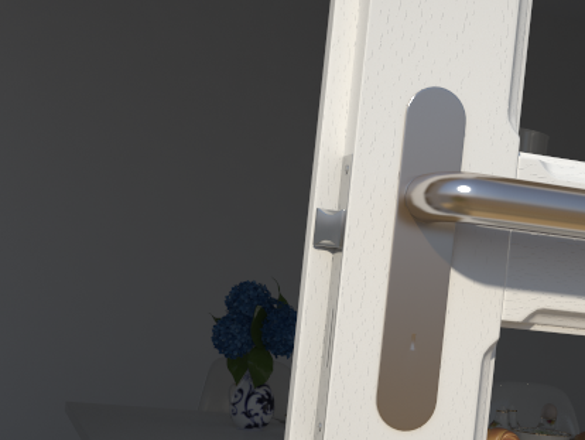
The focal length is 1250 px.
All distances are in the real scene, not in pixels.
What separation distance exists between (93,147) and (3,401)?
1.21 meters

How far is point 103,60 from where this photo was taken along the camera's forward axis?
5.93 metres

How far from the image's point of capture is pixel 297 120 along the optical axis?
20.1 ft

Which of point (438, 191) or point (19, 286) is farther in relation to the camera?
point (19, 286)

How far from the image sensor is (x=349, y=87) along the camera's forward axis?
2.66 feet

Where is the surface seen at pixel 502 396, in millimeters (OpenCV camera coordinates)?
(652, 550, 3844)

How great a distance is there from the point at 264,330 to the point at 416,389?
85.7 inches

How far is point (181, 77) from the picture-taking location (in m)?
6.00

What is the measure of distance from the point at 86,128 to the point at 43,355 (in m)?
1.05

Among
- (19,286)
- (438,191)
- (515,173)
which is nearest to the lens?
(438,191)

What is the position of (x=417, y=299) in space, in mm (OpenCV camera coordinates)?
(79, 50, 789)

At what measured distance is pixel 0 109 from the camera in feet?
19.1

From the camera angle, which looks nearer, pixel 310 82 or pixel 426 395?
pixel 426 395

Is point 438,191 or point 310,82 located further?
point 310,82

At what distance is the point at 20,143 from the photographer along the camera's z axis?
19.1 ft

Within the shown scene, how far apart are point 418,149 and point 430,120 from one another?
20 mm

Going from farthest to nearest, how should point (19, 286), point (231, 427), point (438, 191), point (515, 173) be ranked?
point (19, 286)
point (231, 427)
point (515, 173)
point (438, 191)

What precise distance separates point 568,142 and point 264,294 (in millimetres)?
3810

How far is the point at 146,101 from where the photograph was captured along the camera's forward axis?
5962 mm

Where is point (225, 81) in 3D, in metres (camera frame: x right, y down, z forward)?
(-0.31, -0.65, 6.05)

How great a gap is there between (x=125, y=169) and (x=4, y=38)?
76cm

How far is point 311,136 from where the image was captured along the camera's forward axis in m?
6.14

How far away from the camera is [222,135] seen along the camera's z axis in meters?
6.04
